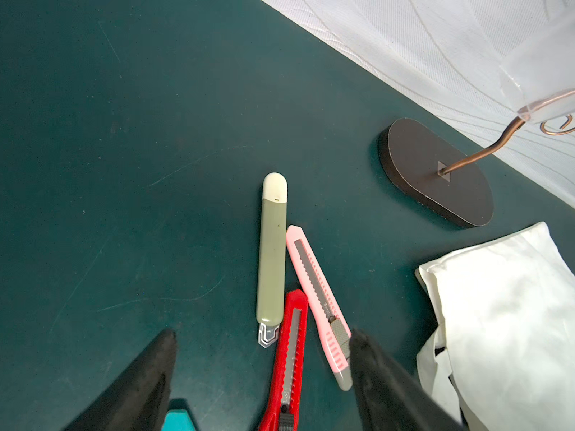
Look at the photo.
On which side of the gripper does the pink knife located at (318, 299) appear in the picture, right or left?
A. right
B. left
A
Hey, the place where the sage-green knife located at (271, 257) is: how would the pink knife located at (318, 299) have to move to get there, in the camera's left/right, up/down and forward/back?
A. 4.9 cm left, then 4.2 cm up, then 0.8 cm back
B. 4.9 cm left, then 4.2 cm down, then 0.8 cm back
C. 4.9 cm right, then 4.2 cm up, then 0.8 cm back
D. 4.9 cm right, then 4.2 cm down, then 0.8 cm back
A
